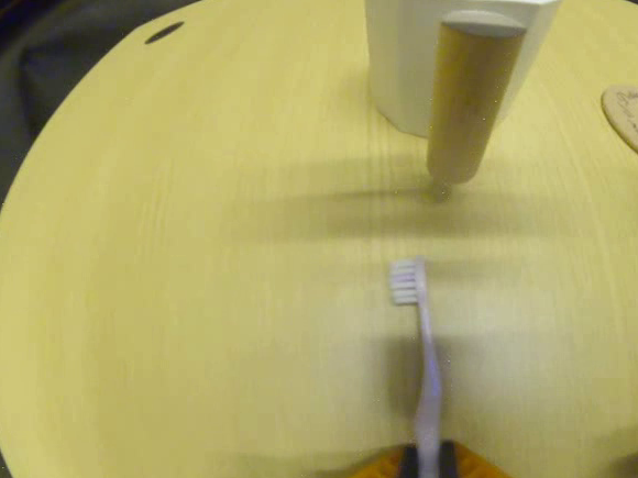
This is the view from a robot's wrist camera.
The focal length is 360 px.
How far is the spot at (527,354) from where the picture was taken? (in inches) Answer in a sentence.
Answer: Seen from the camera, the spot at (527,354) lies at a depth of 4.6 inches.
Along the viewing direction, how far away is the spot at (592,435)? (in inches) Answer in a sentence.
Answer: The estimated depth of the spot at (592,435) from the camera is 3.7 inches.
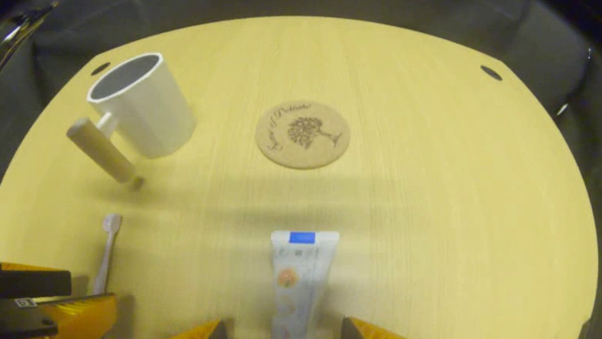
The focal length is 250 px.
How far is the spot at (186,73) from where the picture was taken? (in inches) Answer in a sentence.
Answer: Seen from the camera, the spot at (186,73) lies at a depth of 12.3 inches.
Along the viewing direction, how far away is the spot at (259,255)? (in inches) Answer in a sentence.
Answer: The estimated depth of the spot at (259,255) from the camera is 6.6 inches.
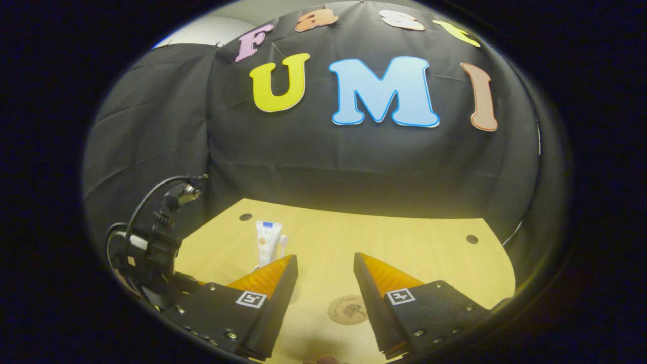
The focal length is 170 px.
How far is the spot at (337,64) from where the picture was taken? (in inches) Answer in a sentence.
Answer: Seen from the camera, the spot at (337,64) lies at a depth of 18.1 inches.
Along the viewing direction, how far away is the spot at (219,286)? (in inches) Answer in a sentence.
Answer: The estimated depth of the spot at (219,286) from the camera is 2.6 inches.
